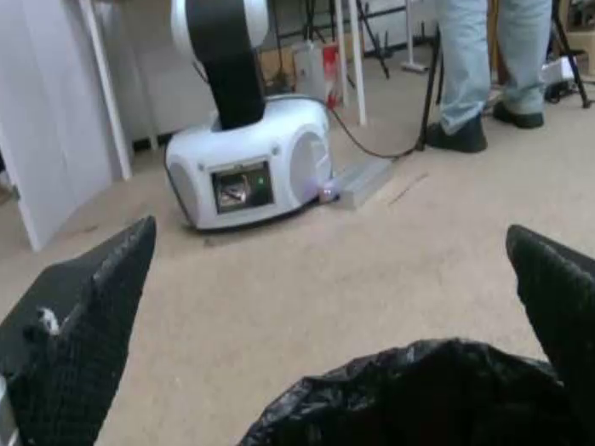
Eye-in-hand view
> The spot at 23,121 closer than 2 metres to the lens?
Yes
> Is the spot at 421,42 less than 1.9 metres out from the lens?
No
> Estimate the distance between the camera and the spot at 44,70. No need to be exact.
1.5 metres.
